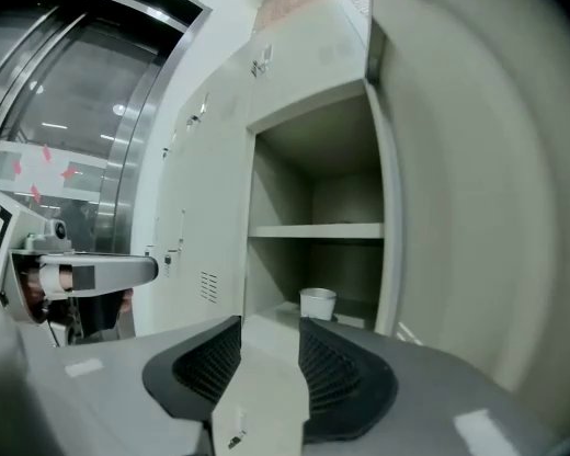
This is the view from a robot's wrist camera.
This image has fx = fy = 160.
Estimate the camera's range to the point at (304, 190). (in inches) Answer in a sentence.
Along the camera's viewing axis, the point at (304, 190) is 23.7 inches out.
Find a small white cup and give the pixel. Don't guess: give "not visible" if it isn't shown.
(319, 301)
